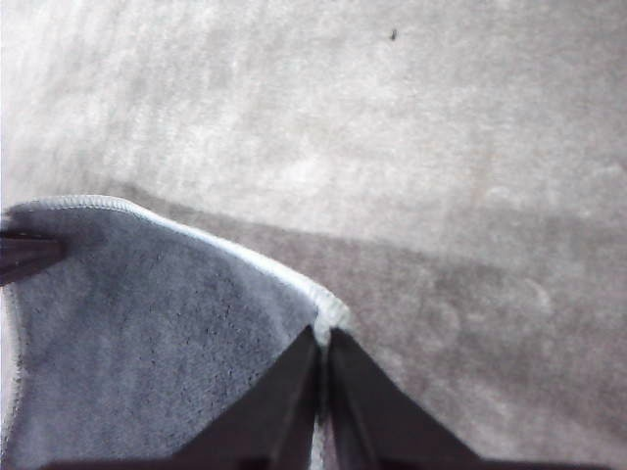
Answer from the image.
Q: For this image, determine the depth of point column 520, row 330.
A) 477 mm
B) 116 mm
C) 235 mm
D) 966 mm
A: B) 116 mm
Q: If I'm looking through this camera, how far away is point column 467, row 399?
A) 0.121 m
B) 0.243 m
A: A) 0.121 m
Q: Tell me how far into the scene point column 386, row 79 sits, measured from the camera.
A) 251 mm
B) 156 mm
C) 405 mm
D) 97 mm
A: B) 156 mm
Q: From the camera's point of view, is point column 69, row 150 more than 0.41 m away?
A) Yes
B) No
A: B) No
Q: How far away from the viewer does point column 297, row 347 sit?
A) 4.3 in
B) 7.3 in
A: A) 4.3 in
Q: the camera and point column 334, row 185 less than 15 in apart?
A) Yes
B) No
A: A) Yes
